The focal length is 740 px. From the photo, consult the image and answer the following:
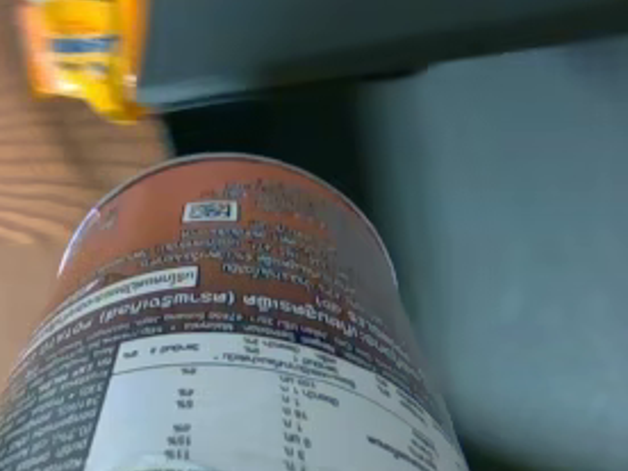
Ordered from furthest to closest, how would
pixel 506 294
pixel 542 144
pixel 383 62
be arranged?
pixel 506 294, pixel 542 144, pixel 383 62

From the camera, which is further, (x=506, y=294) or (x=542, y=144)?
(x=506, y=294)

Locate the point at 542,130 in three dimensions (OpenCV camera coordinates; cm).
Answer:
(5.9, -2.7, 20.8)

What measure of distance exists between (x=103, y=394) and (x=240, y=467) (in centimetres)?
1.9

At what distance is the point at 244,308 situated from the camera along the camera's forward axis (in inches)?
3.48

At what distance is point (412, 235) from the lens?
0.248m

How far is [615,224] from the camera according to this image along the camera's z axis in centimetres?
20.5

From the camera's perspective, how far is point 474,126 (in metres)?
0.221

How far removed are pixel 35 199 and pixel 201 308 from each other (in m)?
0.354

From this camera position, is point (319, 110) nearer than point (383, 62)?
No

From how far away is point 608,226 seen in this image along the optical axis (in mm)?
206

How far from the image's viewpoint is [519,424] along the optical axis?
0.245m

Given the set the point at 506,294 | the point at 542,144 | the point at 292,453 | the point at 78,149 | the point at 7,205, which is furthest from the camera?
the point at 7,205

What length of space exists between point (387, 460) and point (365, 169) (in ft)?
0.589

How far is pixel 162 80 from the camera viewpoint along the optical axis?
0.176 meters

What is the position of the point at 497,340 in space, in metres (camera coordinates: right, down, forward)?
(0.056, 0.033, 0.241)

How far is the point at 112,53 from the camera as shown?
28.8 cm

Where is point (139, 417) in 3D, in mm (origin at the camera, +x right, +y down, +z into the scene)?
(-17, 18, 71)

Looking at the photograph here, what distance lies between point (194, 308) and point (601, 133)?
0.145 m

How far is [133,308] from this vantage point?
0.089m

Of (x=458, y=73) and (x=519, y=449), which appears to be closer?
(x=458, y=73)

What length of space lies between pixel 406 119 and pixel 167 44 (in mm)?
86

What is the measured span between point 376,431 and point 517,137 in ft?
0.497
